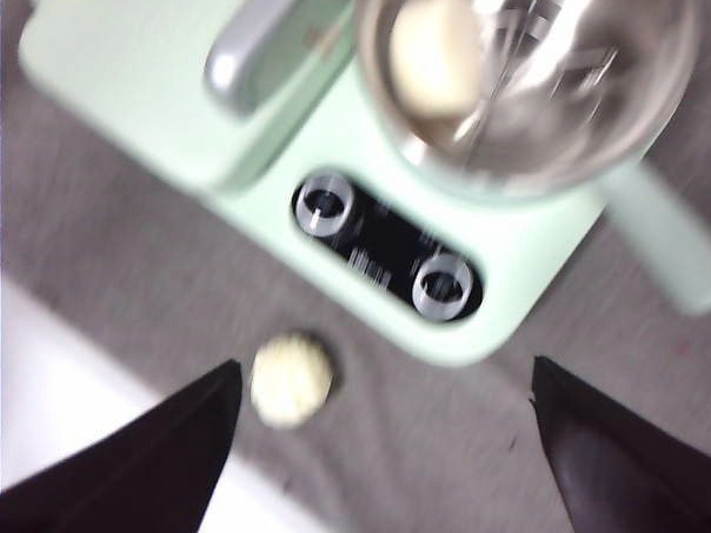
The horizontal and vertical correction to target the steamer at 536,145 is 8 cm to the right and 2 cm up.
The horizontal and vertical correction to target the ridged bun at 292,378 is 6 cm to the left and 13 cm down.
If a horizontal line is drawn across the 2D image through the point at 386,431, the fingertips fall above it.
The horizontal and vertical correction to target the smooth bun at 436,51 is 2 cm to the right and 7 cm up.
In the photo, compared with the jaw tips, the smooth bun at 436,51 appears higher.
